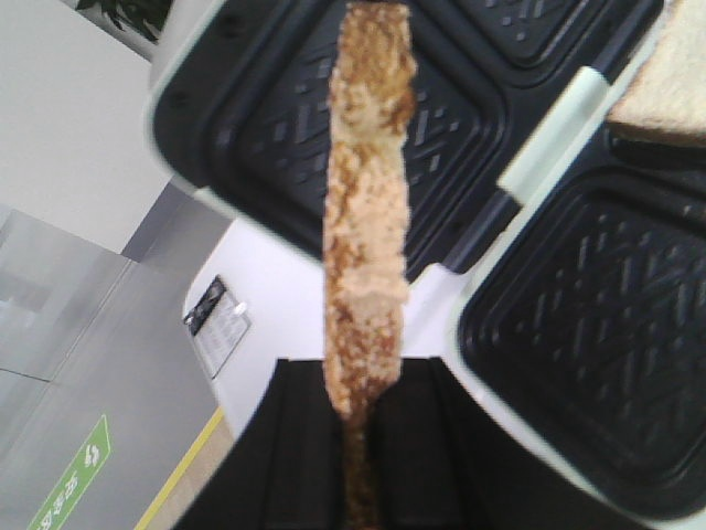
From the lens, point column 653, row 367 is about 0.22 m away.
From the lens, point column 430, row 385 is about 0.10 m away.
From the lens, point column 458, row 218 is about 0.30 m away.
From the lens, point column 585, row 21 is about 0.28 m away.
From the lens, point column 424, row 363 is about 0.10 m away.
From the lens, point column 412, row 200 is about 0.29 m away.
